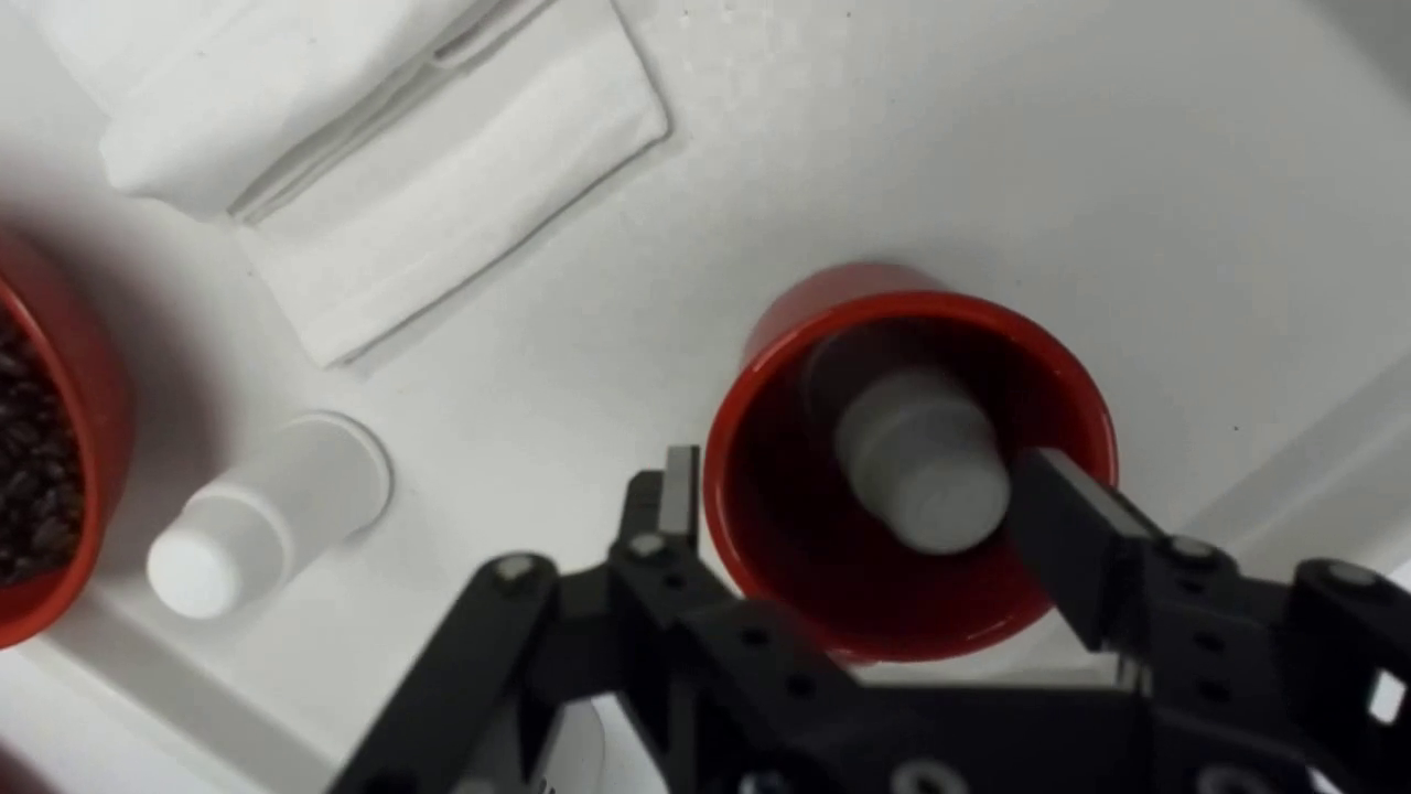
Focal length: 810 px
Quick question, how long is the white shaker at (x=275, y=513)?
Approximately 0.079 m.
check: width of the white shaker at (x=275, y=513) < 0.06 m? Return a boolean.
True
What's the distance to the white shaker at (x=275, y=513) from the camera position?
0.230 m from the camera.
